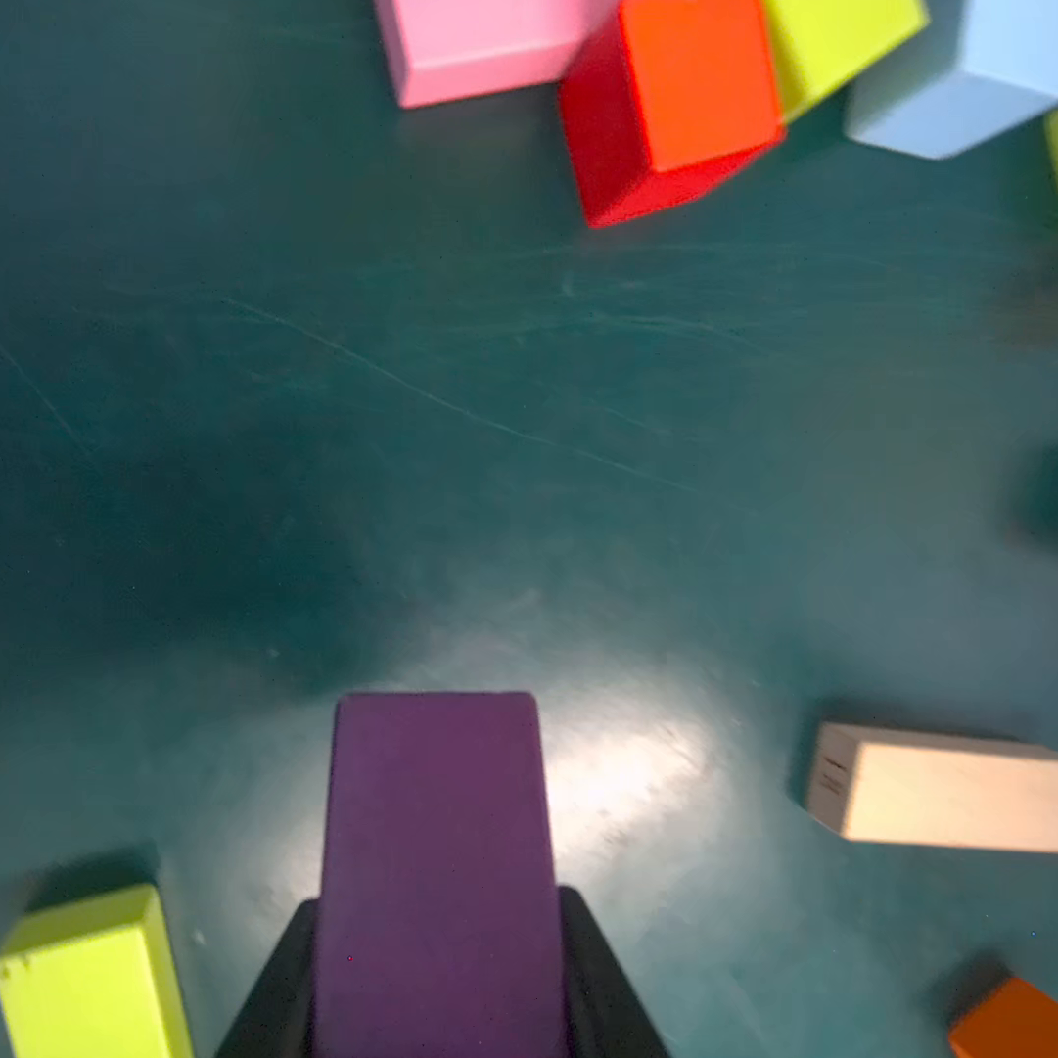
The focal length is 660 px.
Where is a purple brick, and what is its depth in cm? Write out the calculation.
Location: (437, 906)
Edges: (322, 882), (554, 882)
Span in the image = 554 - 322 = 232 px
Actual span ≈ 2.8 cm
Depth = focal length × actual span / span in the image = 660 × 2.8 / 232 = 8.0 cm
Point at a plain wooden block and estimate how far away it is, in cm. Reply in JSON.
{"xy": [894, 788], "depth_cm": 16.8}
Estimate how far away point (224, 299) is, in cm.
14.0
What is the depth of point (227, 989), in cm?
15.6
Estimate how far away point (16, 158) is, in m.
0.130
